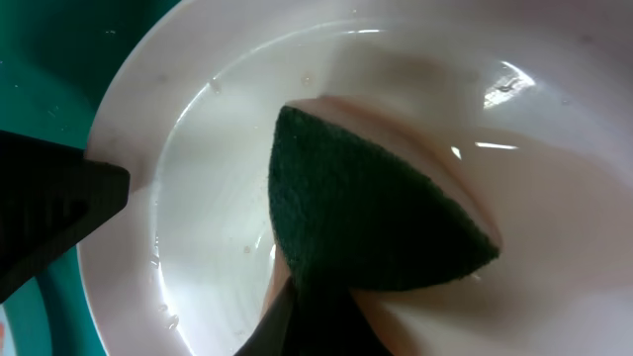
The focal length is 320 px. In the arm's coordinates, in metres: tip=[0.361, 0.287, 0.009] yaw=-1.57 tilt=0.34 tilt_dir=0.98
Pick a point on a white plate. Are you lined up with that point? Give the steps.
White plate: pixel (524, 77)
Spot straight below the gripper: (320, 279)
Offset right in the image ~ 0.049 m
Offset up in the image ~ 0.062 m
Image right, in the arm's axes = (cos(yaw), sin(yaw)) = (cos(-1.57), sin(-1.57)) = (0.001, -1.000)
Image up, in the arm's axes = (-sin(yaw), cos(yaw)) = (1.000, 0.001)
Move = offset right * image right + offset up * image up = 0.049 * (0.001, -1.000) + 0.062 * (1.000, 0.001) = (0.062, -0.049) m
New position = tip + move = (0.361, 0.287) + (0.062, -0.049) = (0.423, 0.238) m
Length of the move = sqrt(0.062**2 + (-0.049)**2) = 0.079 m
Lined up (within 0.02 m)? 0.079 >= 0.02, so no
